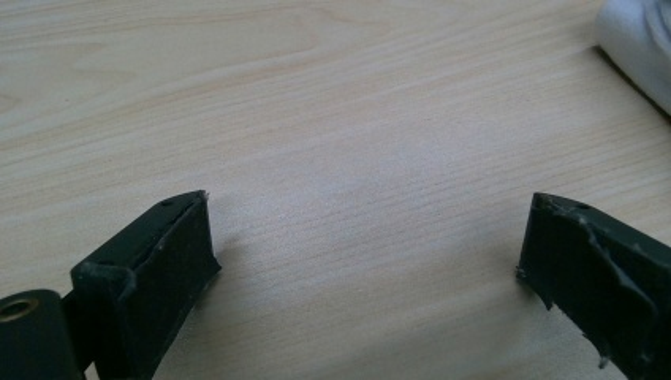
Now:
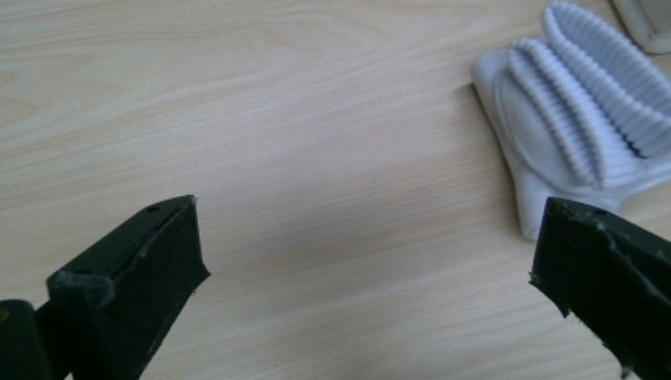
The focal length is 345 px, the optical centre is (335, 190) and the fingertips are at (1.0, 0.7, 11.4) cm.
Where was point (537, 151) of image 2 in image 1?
out of view
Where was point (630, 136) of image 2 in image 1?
out of view
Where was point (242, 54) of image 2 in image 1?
[291, 32]
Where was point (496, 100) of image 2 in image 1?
[650, 47]
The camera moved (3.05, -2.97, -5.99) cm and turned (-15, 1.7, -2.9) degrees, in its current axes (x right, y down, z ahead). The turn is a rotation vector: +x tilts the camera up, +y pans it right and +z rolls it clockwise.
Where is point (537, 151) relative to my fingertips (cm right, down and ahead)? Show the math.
In image 1: out of view, so can't triangulate
Estimated depth ≈ 14.4 cm
Right of the camera = (x - centre x) × depth / focal length = (537 - 335) × 14.4 / 345 = 8.4 cm
Down from the camera = (y - centre y) × depth / focal length = (151 - 190) × 14.4 / 345 = -1.6 cm
From the fingertips = (right, down, depth) - fingertips = (8.4, -1.6, 14.4) - (1.0, 0.7, 11.4) = (7.4, -2.3, 3.0) cm
Is that point where the fingertips would close? no
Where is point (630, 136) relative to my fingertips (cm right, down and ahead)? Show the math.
In image 1: out of view, so can't triangulate
Estimated depth ≈ 12.9 cm
Right of the camera ≈ 11.2 cm
Down from the camera ≈ -2.0 cm
From the fingertips = (right, down, depth) - fingertips = (11.2, -2.0, 12.9) - (1.0, 0.7, 11.4) = (10.2, -2.7, 1.5) cm
Is that point where the fingertips would close? no
